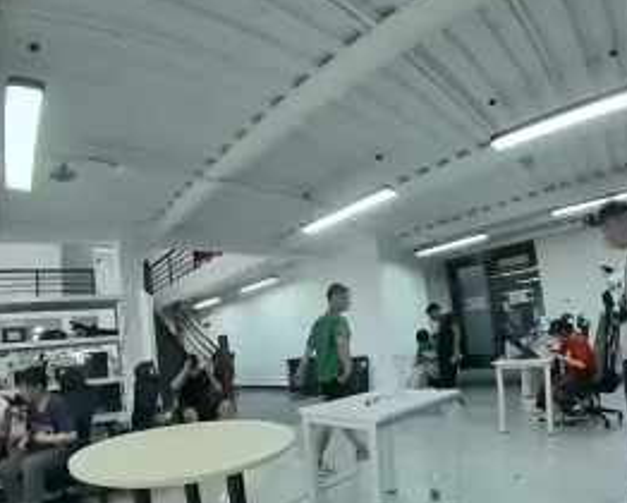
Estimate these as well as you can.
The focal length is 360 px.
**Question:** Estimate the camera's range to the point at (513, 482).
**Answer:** 2.2m.

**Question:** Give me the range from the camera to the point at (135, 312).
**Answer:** 3.9m.

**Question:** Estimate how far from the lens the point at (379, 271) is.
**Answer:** 5.9m.

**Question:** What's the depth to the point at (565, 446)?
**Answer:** 2.7m.

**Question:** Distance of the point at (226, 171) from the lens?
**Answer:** 3.3m.

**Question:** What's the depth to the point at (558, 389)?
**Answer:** 3.3m.

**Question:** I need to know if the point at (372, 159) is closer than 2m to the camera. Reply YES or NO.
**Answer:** NO.

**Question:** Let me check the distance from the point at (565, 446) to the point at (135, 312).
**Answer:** 4.7m.

